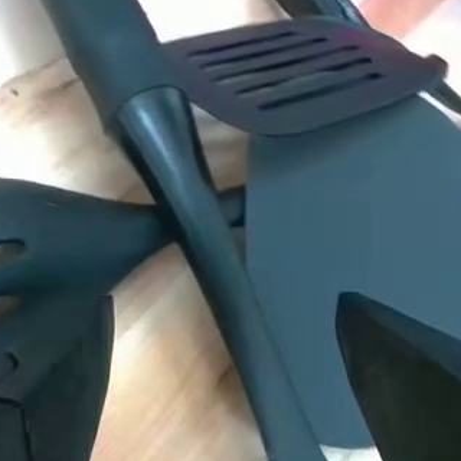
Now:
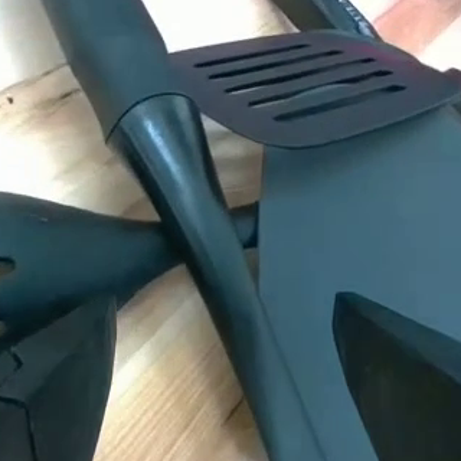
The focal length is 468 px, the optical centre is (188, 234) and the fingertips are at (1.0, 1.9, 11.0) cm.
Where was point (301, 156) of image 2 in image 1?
[285, 142]
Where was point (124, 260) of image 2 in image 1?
[123, 240]
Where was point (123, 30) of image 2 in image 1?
[117, 26]
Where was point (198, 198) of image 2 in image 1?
[189, 184]
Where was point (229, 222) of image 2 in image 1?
[218, 206]
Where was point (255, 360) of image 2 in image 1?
[245, 337]
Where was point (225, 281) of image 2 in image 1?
[215, 263]
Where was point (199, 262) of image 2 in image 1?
[191, 245]
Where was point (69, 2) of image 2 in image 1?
out of view
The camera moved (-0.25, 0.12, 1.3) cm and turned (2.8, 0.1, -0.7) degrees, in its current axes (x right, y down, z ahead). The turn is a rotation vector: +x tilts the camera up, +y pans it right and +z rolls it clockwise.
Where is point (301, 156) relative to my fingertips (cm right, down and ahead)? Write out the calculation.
In image 1: (285, 142)
Lens distortion: small
With the camera's turn undone = (285, 142) rotated by (-2.8, -0.1, 0.7) degrees = (284, 167)
Disparity in x = 284 - 301 = -17 px
Pixels from centre = 284 - 188 = 96 px
Depth = (focal length * move right - pixels from centre * move ahead) / disparity = (468 * (-0.25) - 96 * 1.3) / (-17) = (-117 - 124.8) / (-17) = -241.8 / (-17) = 14.2 cm
Right of the camera = (x - centre x) * depth / focal length = (301 - 188) * 14.2 / 468 = 3.4 cm
Down from the camera = (y - centre y) * depth / focal length = (156 - 234) * 14.2 / 468 = -2.4 cm
From the fingertips = (right, down, depth) - fingertips = (3.4, -2.4, 14.2) - (1.0, 1.9, 11.0) = (2.4, -4.3, 3.2) cm
Between the fingers? no
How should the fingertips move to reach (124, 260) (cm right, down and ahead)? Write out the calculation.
In image 1: (123, 240)
Lens distortion: small
With the camera's turn undone = (123, 240) rotated by (-2.8, -0.1, 0.7) degrees = (122, 262)
Disparity in x = 122 - 124 = -2 px, too small to triangulate
Depth ≈ 12.6 cm
Right of the camera = (x - centre x) * depth / focal length = (124 - 188) * 12.6 / 468 = -1.7 cm
Down from the camera = (y - centre y) * depth / focal length = (260 - 234) * 12.6 / 468 = 0.7 cm
From the fingertips = (right, down, depth) - fingertips = (-1.7, 0.7, 12.6) - (1.0, 1.9, 11.0) = (-2.7, -1.2, 1.6) cm
Between the fingers? no
